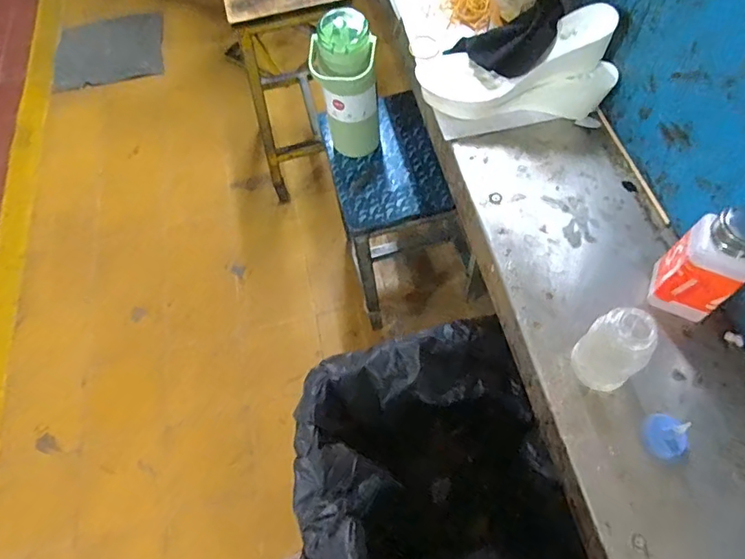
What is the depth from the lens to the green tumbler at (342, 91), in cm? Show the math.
Opposite edges: (341, 6), (347, 157)
Real size across the line of sight ≈ 26.4 cm
Size in the image = √((347 − 341)² + (157 − 6)²) = 151 px
Focal length ≈ 500 px
Depth = focal length × real size ÷ size in the image = 500 × 26.4 ÷ 151 = 87.4 cm
